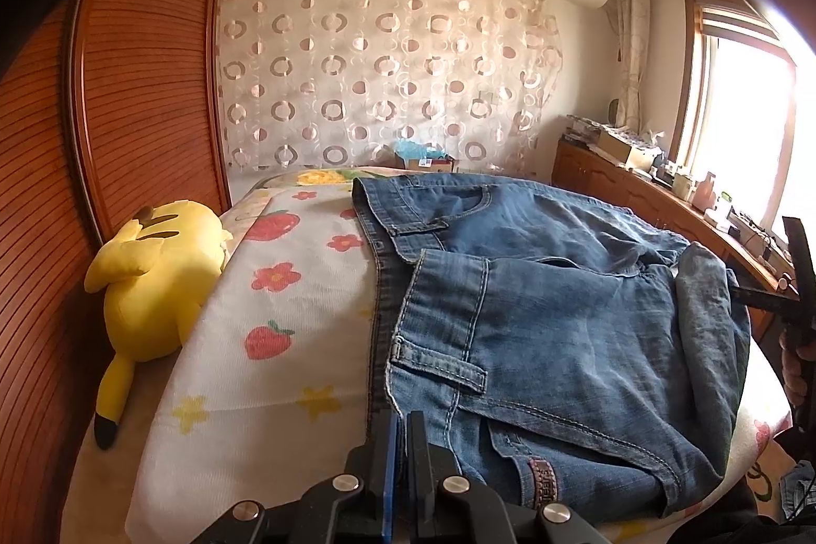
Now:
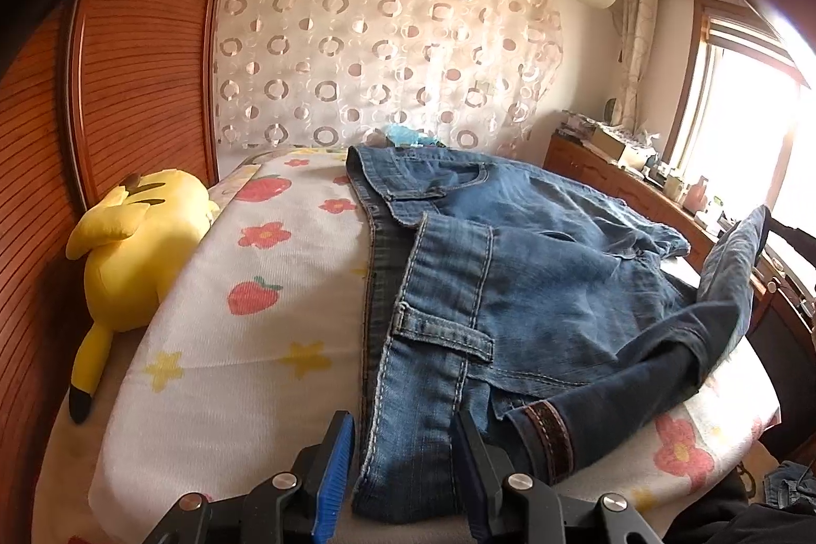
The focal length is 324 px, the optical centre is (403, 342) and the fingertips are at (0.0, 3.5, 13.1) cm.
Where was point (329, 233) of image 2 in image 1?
[337, 273]
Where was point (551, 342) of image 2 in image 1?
[545, 374]
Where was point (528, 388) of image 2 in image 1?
[518, 419]
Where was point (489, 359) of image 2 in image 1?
[481, 390]
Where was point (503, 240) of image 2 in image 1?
[498, 273]
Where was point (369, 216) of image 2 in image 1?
[374, 253]
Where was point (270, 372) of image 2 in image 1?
[287, 415]
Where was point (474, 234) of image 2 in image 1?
[469, 269]
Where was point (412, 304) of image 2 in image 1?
[407, 338]
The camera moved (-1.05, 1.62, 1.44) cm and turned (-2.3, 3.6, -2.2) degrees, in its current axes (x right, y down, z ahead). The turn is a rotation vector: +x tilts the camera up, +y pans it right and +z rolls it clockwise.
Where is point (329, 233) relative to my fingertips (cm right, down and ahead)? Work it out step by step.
In image 1: (337, 273)
Lens distortion: too large to triangulate
Depth by eye ≈ 24.1 cm
Right of the camera ≈ -5.8 cm
Down from the camera ≈ -8.7 cm
Offset = (right, down, depth) - fingertips = (-5.8, -8.7, 24.1) - (0.0, 3.5, 13.1) = (-5.8, -12.2, 11.0) cm
Would closing now pinch that exact spot? no
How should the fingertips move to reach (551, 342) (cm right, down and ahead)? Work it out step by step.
In image 1: (545, 374)
Lens distortion: small
Without the rotation = (545, 374) rotated by (2.3, -3.6, 2.2) degrees = (520, 365)
Parallax in x = 520 - 551 = -31 px
Pixels from centre = 520 - 403 = 117 px
Depth = (focal length * move right - pixels from centre * move ahead) / parallax = (324 * (-1.05) - 117 * 1.44) / (-31) = (-340.2 - 168.48) / (-31) = -508.68 / (-31) = 16.4 cm
Right of the camera ≈ 8.1 cm
Down from the camera ≈ 0.0 cm
Offset = (right, down, depth) - fingertips = (8.1, 0.0, 16.4) - (0.0, 3.5, 13.1) = (8.1, -3.5, 3.3) cm
Would closing now pinch that exact spot? no
